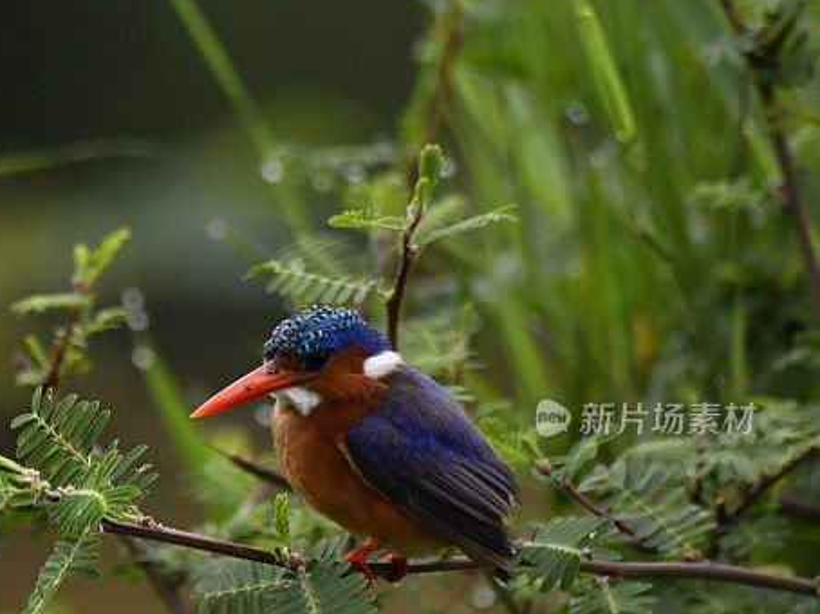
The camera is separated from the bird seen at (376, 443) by 69.1 cm.
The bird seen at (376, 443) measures 5.1 cm across.
